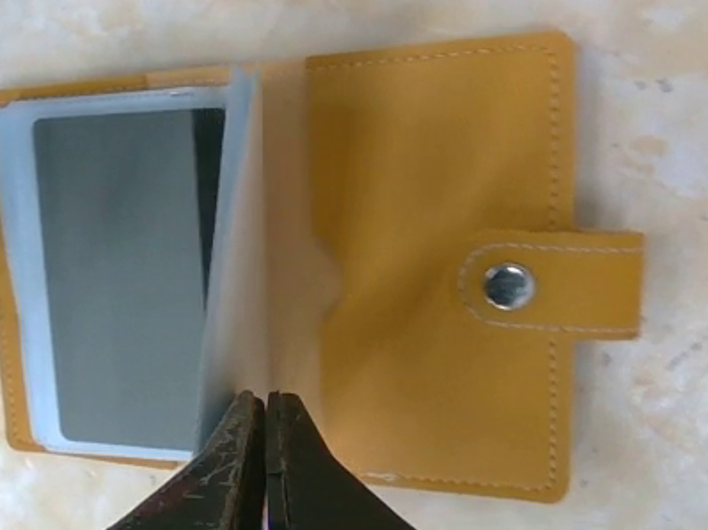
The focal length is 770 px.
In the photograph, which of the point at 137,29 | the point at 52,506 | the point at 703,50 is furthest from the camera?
the point at 52,506

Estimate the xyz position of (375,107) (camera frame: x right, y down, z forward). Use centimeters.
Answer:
(0.4, -3.6, 17.7)

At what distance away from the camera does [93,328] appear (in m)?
0.197

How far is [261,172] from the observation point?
0.177 metres

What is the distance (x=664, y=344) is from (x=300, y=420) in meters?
0.094

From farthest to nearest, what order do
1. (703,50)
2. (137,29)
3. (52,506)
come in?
(52,506), (137,29), (703,50)

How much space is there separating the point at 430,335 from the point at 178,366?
0.064 metres

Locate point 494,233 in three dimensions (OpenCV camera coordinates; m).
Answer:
(0.030, -0.007, 0.171)

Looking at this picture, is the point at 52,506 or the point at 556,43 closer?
the point at 556,43

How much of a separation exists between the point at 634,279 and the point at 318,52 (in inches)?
3.44

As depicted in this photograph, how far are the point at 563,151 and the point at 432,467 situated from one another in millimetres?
80

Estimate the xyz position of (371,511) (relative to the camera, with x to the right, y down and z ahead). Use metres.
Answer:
(0.002, 0.028, 0.087)

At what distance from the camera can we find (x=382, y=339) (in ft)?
0.598

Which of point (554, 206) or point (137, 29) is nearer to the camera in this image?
point (554, 206)

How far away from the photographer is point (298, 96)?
0.181 m

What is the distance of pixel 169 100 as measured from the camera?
7.14 inches

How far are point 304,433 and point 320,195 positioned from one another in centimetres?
7.8

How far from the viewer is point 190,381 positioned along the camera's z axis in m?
0.191

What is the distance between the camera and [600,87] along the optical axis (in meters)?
0.170

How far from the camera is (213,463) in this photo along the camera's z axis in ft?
0.332

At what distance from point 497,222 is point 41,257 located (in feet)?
0.387

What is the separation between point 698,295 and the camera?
17.2cm
